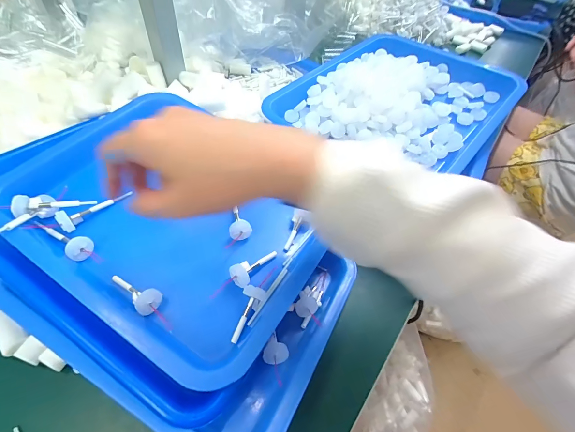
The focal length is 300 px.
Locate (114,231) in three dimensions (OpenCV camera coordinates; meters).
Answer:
(-0.168, 0.015, 0.291)

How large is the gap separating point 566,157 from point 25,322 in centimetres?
104.8

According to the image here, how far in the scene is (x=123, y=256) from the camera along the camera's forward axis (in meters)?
0.28

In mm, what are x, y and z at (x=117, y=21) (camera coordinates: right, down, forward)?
(-302, -346, 532)

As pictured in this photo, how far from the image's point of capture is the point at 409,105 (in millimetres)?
409

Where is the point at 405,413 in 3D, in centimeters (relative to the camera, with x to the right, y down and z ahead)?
(23.0, 38.5, 58.1)

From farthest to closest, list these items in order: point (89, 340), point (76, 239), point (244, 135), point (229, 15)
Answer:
point (229, 15) > point (76, 239) > point (89, 340) > point (244, 135)

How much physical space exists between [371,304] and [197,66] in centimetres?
47.2

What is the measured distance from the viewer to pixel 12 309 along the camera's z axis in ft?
0.77

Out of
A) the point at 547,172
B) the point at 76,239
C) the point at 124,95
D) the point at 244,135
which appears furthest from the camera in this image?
the point at 547,172

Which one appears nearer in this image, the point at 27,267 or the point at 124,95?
the point at 27,267

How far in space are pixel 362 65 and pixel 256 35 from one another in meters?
0.21

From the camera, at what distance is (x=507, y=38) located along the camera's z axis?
0.97 m

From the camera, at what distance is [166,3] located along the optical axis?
0.38 m

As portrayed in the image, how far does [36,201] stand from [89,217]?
0.04 m

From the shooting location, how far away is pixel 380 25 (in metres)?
0.76

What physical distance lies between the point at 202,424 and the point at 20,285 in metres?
0.18

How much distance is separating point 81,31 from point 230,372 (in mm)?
656

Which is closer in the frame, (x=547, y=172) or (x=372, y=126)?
(x=372, y=126)

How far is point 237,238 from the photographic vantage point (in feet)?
0.94

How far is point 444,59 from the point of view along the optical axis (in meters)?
0.48

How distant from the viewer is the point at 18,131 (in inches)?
13.77

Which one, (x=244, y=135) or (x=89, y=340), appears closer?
(x=244, y=135)
